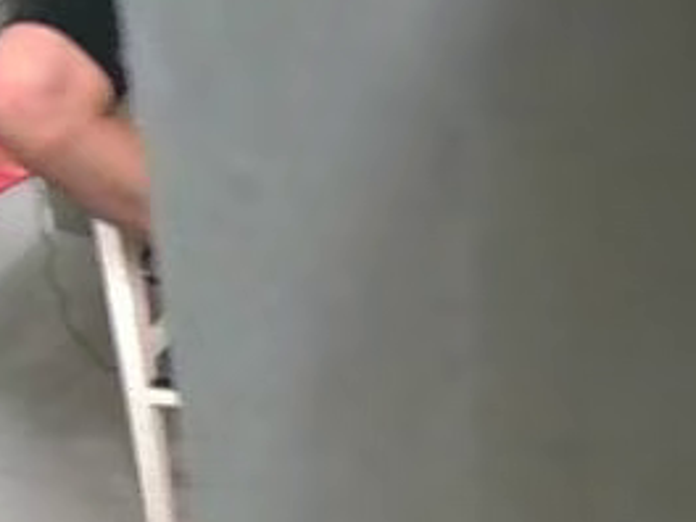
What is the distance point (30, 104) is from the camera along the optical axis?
106.8cm

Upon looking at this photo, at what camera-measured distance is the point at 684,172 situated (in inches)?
1.67

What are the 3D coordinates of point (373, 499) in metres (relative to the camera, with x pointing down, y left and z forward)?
(0.011, -0.001, 0.050)

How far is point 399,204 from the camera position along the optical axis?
4.5 centimetres

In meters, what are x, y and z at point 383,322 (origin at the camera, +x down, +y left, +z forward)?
(0.003, -0.002, 0.047)

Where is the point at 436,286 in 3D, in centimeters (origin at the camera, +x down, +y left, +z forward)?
(0.1, -0.4, 4.6)

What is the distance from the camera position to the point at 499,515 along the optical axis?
0.157 feet

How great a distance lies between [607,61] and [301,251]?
0.015 metres

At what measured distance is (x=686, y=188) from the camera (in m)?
0.042

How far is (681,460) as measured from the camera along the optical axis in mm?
45

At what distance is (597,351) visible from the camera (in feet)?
0.147

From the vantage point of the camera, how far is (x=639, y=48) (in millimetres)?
42

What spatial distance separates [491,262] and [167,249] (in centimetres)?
1.8

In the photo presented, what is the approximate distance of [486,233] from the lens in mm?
45

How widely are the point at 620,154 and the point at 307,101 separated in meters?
0.013
